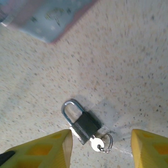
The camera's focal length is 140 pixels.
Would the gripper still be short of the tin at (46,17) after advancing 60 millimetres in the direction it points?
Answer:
Yes
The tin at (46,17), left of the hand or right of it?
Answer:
It's left for the tin at (46,17).
